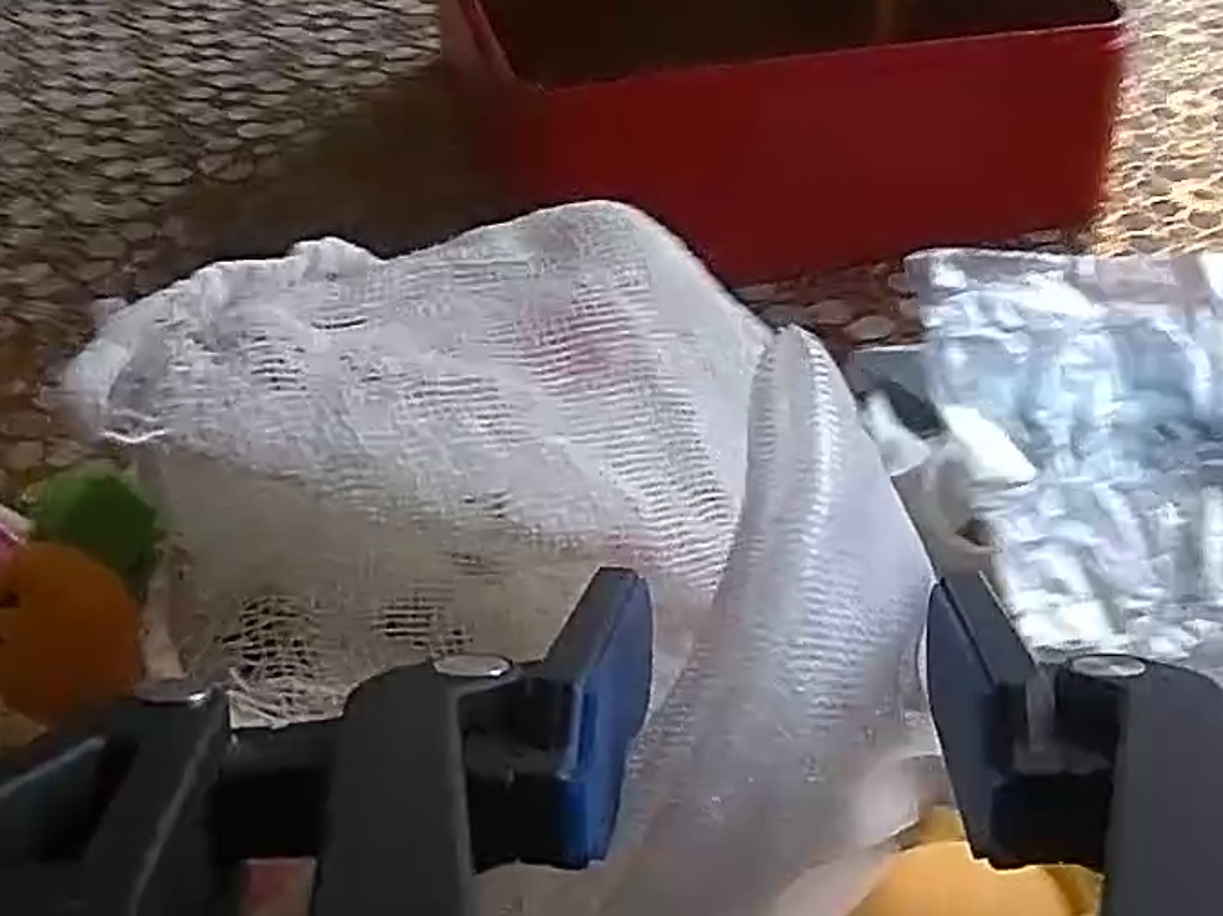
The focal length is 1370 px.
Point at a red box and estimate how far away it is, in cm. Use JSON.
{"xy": [818, 62], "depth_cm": 34.1}
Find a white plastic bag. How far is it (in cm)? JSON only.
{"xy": [404, 457], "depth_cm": 15.2}
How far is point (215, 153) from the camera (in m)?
0.43
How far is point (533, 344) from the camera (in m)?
0.18
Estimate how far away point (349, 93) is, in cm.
46.3
